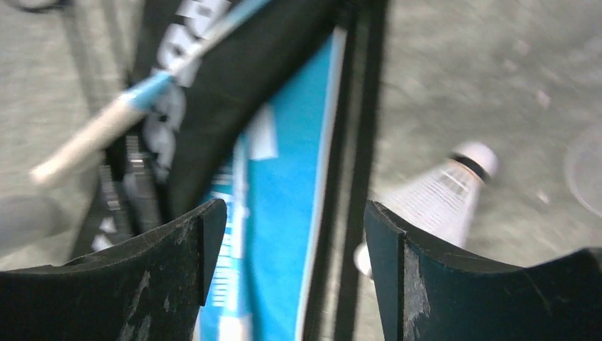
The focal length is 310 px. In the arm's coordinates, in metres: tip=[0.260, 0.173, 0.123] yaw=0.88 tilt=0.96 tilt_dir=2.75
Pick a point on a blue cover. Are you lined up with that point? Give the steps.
Blue cover: pixel (289, 131)
Where the gripper would land if it went straight down: (352, 196)
Gap right in the picture ≈ -0.051 m
Gap up in the picture ≈ 0.054 m
Picture right, in the arm's axes = (cos(yaw), sin(yaw)) = (cos(0.88), sin(0.88)) = (0.637, 0.771)
Picture up, in the arm's axes = (-sin(yaw), cos(yaw)) = (-0.771, 0.637)
Move = gap right · picture right + gap up · picture up = -0.051 · (0.637, 0.771) + 0.054 · (-0.771, 0.637) = (-0.074, -0.005) m
Goal = tip + move = (0.260, 0.173) + (-0.074, -0.005) = (0.186, 0.168) m
Distance to move = √((-0.074)² + (-0.005)²) = 0.074 m
Lined up (within 0.02 m)? 0.074 ≥ 0.02, so no
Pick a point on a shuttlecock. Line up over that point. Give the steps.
Shuttlecock: pixel (433, 200)
Where the gripper would land if it went straight down: (352, 196)
Gap right in the picture ≈ 0.062 m
Gap up in the picture ≈ 0.001 m
Picture right, in the arm's axes = (cos(yaw), sin(yaw)) = (cos(0.88), sin(0.88)) = (0.637, 0.771)
Picture up, in the arm's axes = (-sin(yaw), cos(yaw)) = (-0.771, 0.637)
Move = gap right · picture right + gap up · picture up = 0.062 · (0.637, 0.771) + 0.001 · (-0.771, 0.637) = (0.039, 0.048) m
Goal = tip + move = (0.260, 0.173) + (0.039, 0.048) = (0.299, 0.221) m
Distance to move = √(0.039² + 0.048²) = 0.062 m
Lined up before the move (within 0.02 m)? 0.062 ≥ 0.02, so no
